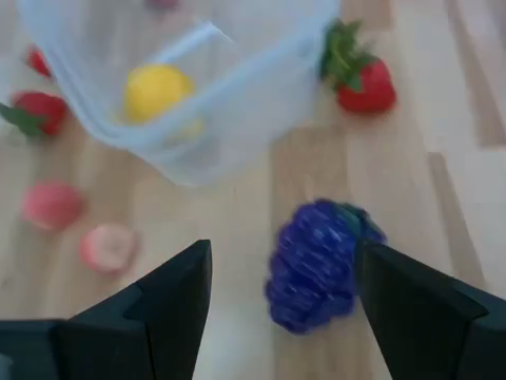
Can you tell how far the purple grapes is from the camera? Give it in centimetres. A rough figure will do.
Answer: 14
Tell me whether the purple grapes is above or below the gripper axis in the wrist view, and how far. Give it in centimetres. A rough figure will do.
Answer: down: 2
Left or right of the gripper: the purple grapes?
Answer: right
